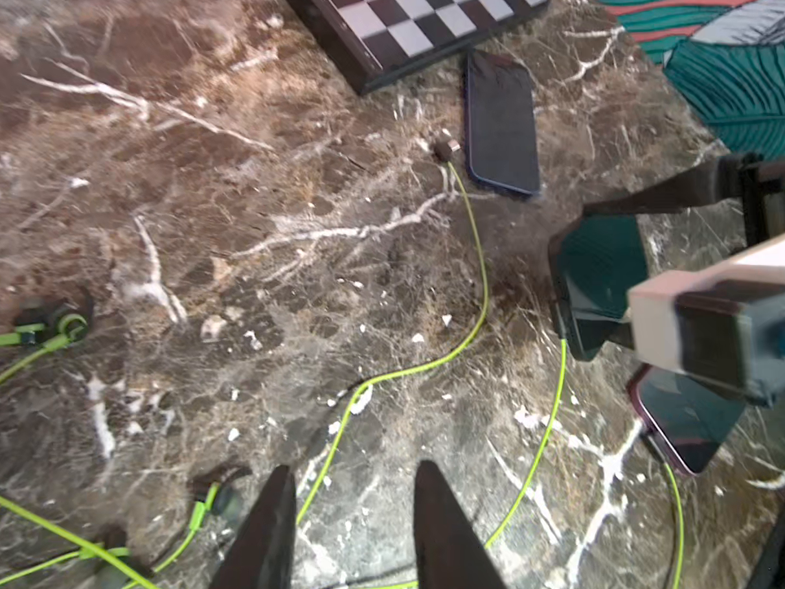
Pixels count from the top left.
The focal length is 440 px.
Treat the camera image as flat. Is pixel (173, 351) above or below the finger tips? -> Above
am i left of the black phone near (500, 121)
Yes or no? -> Yes
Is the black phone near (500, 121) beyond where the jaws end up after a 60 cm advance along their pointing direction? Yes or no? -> No
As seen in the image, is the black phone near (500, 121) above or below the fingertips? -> Above
